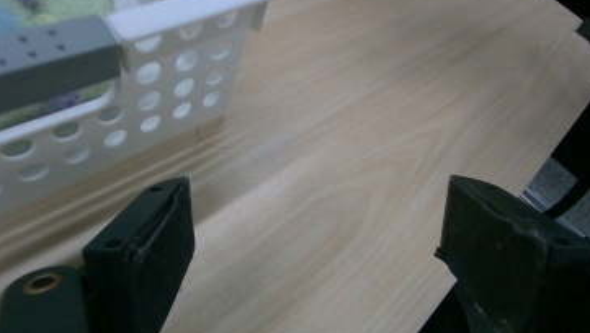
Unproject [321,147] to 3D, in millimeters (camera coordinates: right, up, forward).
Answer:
(14, 10, 197)

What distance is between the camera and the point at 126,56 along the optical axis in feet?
0.309

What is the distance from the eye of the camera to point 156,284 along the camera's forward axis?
71 mm

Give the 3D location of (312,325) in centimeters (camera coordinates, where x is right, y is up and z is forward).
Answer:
(0.7, -6.6, 14.6)

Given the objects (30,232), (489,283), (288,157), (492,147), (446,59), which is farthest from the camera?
(446,59)

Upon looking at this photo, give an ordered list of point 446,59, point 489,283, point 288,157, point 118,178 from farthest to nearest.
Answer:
1. point 446,59
2. point 288,157
3. point 118,178
4. point 489,283

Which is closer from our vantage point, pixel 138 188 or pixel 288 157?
pixel 138 188

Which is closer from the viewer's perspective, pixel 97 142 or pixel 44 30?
pixel 44 30

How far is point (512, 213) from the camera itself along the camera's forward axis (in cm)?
7.5

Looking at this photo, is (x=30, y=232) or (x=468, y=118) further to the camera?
(x=468, y=118)

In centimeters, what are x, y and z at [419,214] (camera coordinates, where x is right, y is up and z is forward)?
(6.7, -2.6, 19.3)

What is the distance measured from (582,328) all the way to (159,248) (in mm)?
81

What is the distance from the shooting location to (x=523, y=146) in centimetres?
25.1

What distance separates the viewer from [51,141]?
117 mm

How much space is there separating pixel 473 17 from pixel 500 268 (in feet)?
1.063

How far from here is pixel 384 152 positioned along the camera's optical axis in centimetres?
20.9

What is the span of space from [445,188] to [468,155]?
0.036 m

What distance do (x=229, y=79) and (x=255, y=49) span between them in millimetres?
71

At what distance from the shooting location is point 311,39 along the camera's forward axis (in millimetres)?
243

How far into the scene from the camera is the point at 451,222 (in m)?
0.091

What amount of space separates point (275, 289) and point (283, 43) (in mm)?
157

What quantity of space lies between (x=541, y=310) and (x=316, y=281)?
101 millimetres

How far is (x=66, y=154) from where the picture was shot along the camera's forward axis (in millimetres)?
128
